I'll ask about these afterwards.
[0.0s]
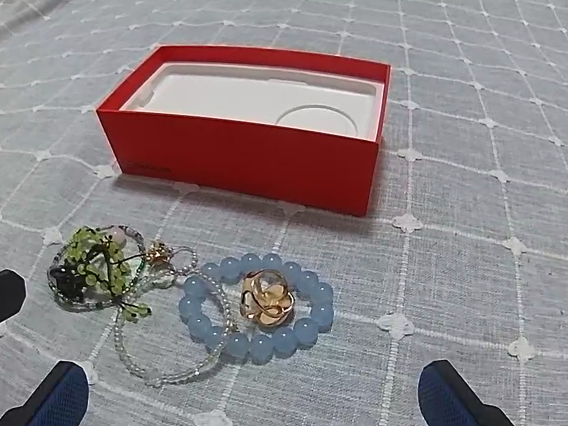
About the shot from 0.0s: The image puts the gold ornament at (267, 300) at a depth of 7.7 inches.
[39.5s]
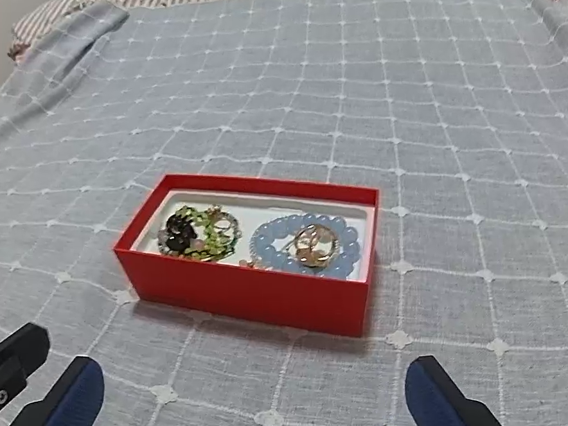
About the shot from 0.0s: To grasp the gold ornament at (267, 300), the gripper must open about 1.1 inches.
